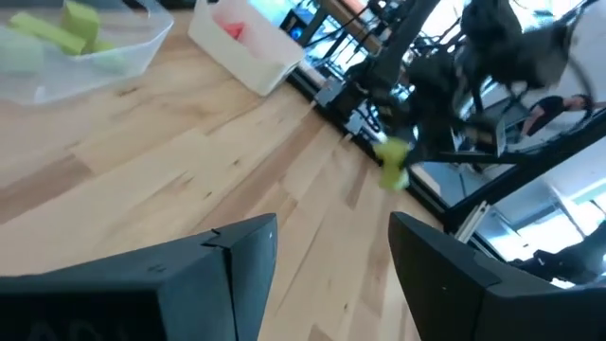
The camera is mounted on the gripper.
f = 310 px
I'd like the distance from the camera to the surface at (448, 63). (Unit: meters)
Around 0.351 meters.
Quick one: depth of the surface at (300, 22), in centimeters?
Around 237.9 centimeters.
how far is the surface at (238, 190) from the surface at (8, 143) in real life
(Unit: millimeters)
Around 217 millimeters.
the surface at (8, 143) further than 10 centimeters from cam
Yes.
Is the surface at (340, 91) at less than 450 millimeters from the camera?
No.
